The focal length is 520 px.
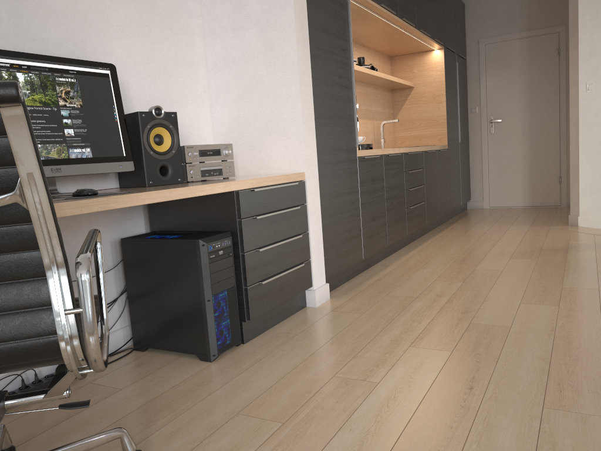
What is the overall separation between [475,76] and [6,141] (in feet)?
21.5

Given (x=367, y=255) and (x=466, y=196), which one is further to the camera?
(x=466, y=196)

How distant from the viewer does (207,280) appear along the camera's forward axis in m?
2.15

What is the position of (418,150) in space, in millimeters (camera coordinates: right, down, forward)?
(1066, -678, 4713)

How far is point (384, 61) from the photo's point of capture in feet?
18.6

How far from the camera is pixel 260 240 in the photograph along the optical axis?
2428 mm

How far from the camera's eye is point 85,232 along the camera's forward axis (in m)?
2.29

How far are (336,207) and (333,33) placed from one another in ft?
3.44

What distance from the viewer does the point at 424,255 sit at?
4.09m

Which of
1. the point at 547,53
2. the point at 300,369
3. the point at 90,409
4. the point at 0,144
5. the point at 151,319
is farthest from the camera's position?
the point at 547,53

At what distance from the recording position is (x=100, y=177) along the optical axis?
7.73ft

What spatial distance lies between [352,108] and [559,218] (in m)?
3.21

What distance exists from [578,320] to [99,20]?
8.43 ft

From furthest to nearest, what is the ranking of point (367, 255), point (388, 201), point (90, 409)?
point (388, 201) → point (367, 255) → point (90, 409)

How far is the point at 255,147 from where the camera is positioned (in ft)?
9.64

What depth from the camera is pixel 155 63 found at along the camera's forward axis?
8.72ft

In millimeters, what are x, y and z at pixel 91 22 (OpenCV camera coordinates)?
(-929, -903, 2317)

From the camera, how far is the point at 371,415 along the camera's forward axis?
1656mm

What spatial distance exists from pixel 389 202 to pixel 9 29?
2.77 meters

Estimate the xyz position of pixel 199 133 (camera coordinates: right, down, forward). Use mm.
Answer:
(-576, -526, 2960)

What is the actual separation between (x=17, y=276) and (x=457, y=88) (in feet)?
19.4

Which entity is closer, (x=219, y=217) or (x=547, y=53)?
(x=219, y=217)

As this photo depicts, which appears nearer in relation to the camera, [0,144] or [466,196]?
[0,144]
